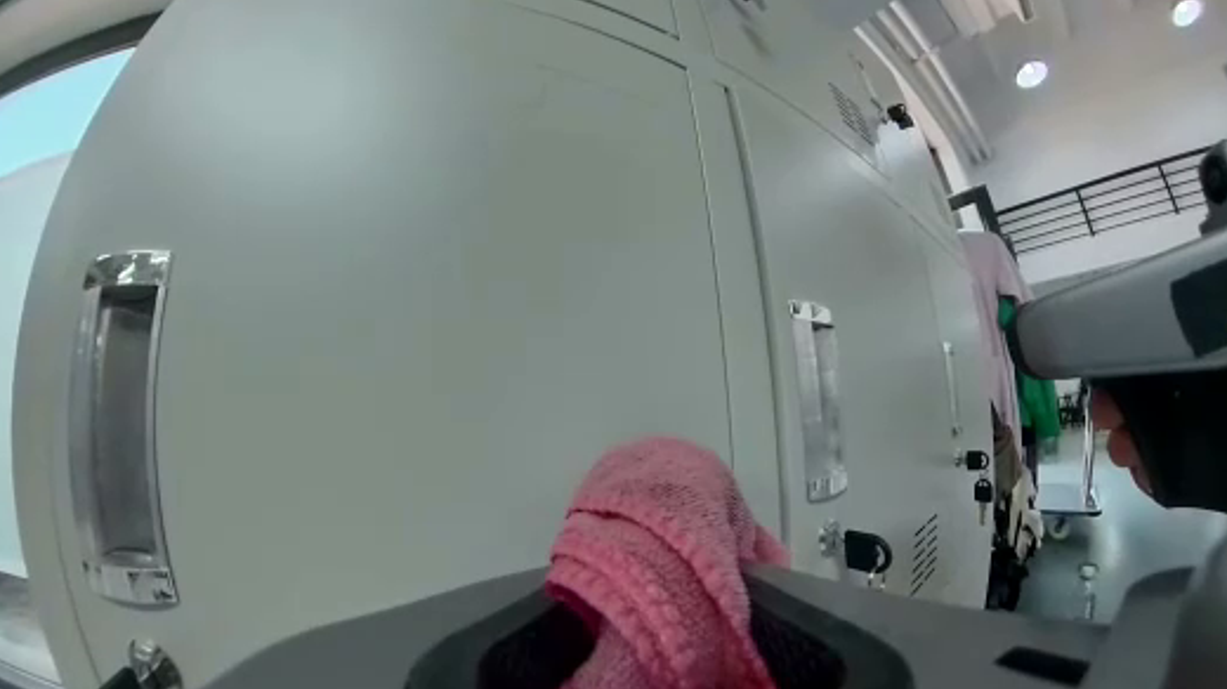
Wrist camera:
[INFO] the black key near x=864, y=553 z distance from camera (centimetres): 15.7
